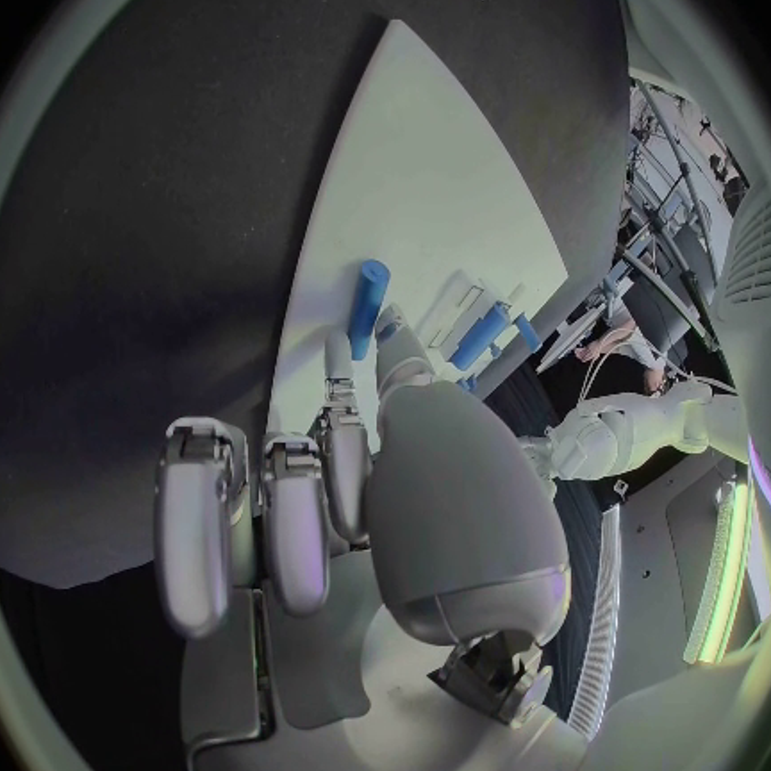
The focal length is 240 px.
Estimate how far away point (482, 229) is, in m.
0.131
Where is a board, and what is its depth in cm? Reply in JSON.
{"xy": [409, 179], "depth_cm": 8.5}
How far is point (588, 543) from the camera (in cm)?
157.0
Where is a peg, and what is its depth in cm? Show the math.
Position in the image: (368, 306)
Edges: (355, 360), (377, 261)
Apparent size = √((377 - 355)² + (360 - 261)²) = 101 px
True size ≈ 4.9 cm
Distance = focal length × true size / apparent size = 240 × 4.9 / 101 = 11.6 cm
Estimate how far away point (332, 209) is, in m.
0.081
